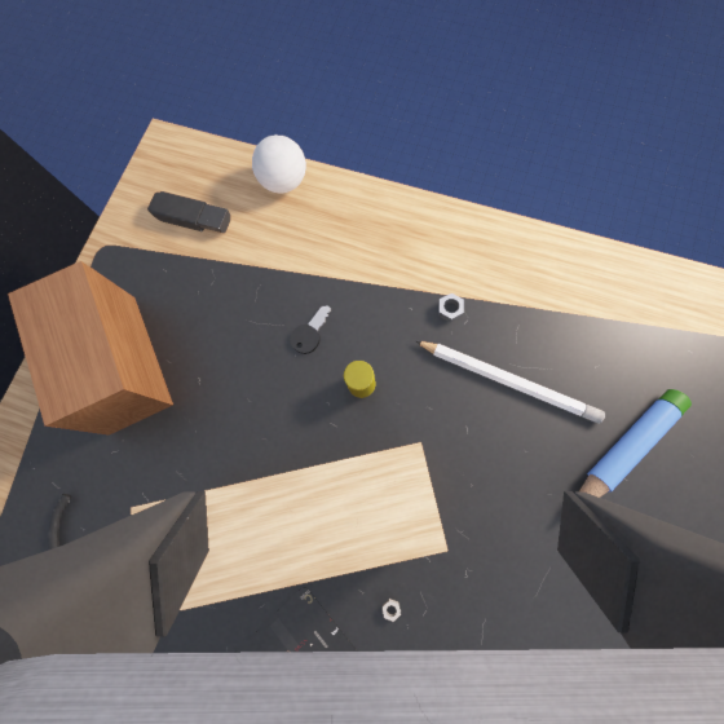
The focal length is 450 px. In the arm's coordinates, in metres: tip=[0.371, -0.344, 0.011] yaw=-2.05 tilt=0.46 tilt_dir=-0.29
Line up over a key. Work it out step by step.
Key: at (309, 332)
Going straight down, the gripper lands at: (388, 501)
Offset right in the image ≈ -0.053 m
Offset up in the image ≈ 0.108 m
Image right, in the arm's axes = (cos(yaw), sin(yaw)) = (cos(-2.05), sin(-2.05)) = (-0.461, -0.887)
Image up, in the arm's axes = (-sin(yaw), cos(yaw)) = (0.887, -0.461)
Move = offset right × image right + offset up × image up = -0.053 × (-0.461, -0.887) + 0.108 × (0.887, -0.461) = (0.120, -0.003) m
Goal = tip + move = (0.371, -0.344) + (0.120, -0.003) = (0.491, -0.347) m
Distance to move = √(0.120² + (-0.003)²) = 0.120 m
Already lined up (within 0.02 m)? 0.120 ≥ 0.02, so no
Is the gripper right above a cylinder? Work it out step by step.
Cylinder: at (360, 379)
Going straight down, the gripper lands at: (388, 501)
Offset right in the image ≈ -0.016 m
Offset up in the image ≈ 0.068 m
Image right, in the arm's axes = (cos(yaw), sin(yaw)) = (cos(-2.05), sin(-2.05)) = (-0.461, -0.887)
Image up, in the arm's axes = (-sin(yaw), cos(yaw)) = (0.887, -0.461)
Move = offset right × image right + offset up × image up = -0.016 × (-0.461, -0.887) + 0.068 × (0.887, -0.461) = (0.068, -0.017) m
Goal = tip + move = (0.371, -0.344) + (0.068, -0.017) = (0.439, -0.361) m
Distance to move = √(0.068² + (-0.017)²) = 0.070 m
Lined up (within 0.02 m)? 0.070 ≥ 0.02, so no
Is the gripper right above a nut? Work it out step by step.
Nut: at (391, 616)
Going straight down, the gripper lands at: (388, 501)
Offset right in the image ≈ 0.001 m
Offset up in the image ≈ -0.068 m
Image right, in the arm's axes = (cos(yaw), sin(yaw)) = (cos(-2.05), sin(-2.05)) = (-0.461, -0.887)
Image up, in the arm's axes = (-sin(yaw), cos(yaw)) = (0.887, -0.461)
Move = offset right × image right + offset up × image up = 0.001 × (-0.461, -0.887) + (-0.068) × (0.887, -0.461) = (-0.061, 0.030) m
Goal = tip + move = (0.371, -0.344) + (-0.061, 0.030) = (0.310, -0.314) m
Distance to move = √((-0.061)² + 0.030²) = 0.068 m
Lined up (within 0.02 m)? 0.068 ≥ 0.02, so no
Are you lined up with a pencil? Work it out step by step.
Pencil: at (515, 382)
Going straight down, the gripper lands at: (388, 501)
Offset right in the image ≈ 0.083 m
Offset up in the image ≈ 0.070 m
Image right, in the arm's axes = (cos(yaw), sin(yaw)) = (cos(-2.05), sin(-2.05)) = (-0.461, -0.887)
Image up, in the arm's axes = (-sin(yaw), cos(yaw)) = (0.887, -0.461)
Move = offset right × image right + offset up × image up = 0.083 × (-0.461, -0.887) + 0.070 × (0.887, -0.461) = (0.024, -0.106) m
Goal = tip + move = (0.371, -0.344) + (0.024, -0.106) = (0.395, -0.450) m
Distance to move = √(0.024² + (-0.106)²) = 0.109 m
Lined up (within 0.02 m)? 0.109 ≥ 0.02, so no
